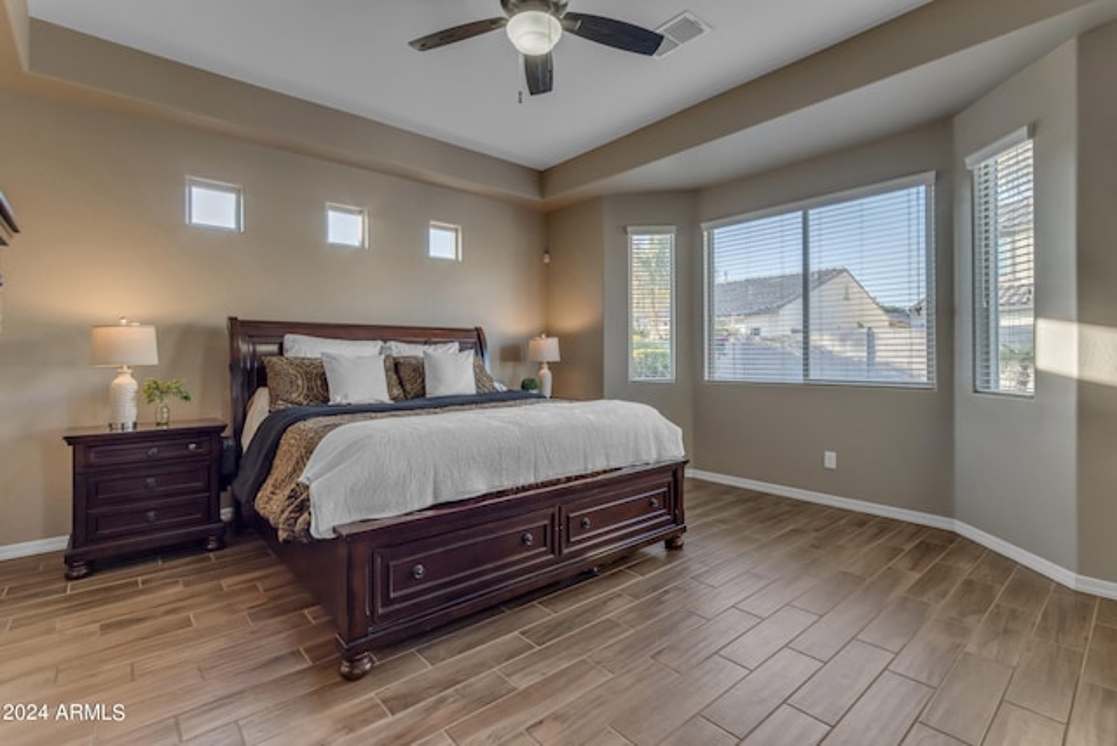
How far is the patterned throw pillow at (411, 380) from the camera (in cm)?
407.4
